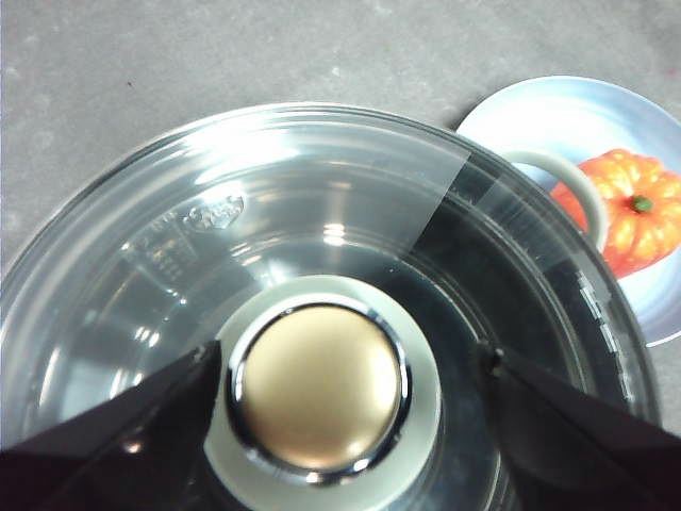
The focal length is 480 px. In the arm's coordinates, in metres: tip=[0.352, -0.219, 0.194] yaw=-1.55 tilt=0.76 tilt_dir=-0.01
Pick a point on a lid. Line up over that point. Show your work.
Lid: pixel (256, 218)
Where the gripper would land: (348, 353)
Error right in the picture ≈ -0.039 m
Error up in the picture ≈ 0.074 m
Picture right, in the arm's axes = (cos(yaw), sin(yaw)) = (cos(-1.55), sin(-1.55)) = (0.021, -1.000)
Picture up, in the arm's axes = (-sin(yaw), cos(yaw)) = (1.000, 0.021)
Move = error right × picture right + error up × picture up = -0.039 × (0.021, -1.000) + 0.074 × (1.000, 0.021) = (0.073, 0.041) m
Goal = tip + move = (0.352, -0.219) + (0.073, 0.041) = (0.425, -0.178) m
Distance to move = √(0.073² + 0.041²) = 0.084 m
Lined up already (within 0.02 m)? 0.084 ≥ 0.02, so no
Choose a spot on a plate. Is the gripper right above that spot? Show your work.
Plate: pixel (576, 117)
Where the gripper would land: (348, 353)
Error right in the picture ≈ 0.181 m
Error up in the picture ≈ 0.217 m
Picture right, in the arm's axes = (cos(yaw), sin(yaw)) = (cos(-1.55), sin(-1.55)) = (0.021, -1.000)
Picture up, in the arm's axes = (-sin(yaw), cos(yaw)) = (1.000, 0.021)
Move = error right × picture right + error up × picture up = 0.181 × (0.021, -1.000) + 0.217 × (1.000, 0.021) = (0.221, -0.176) m
Goal = tip + move = (0.352, -0.219) + (0.221, -0.176) = (0.573, -0.395) m
Distance to move = √(0.221² + (-0.176)²) = 0.283 m
Lined up (within 0.02 m)? 0.283 ≥ 0.02, so no
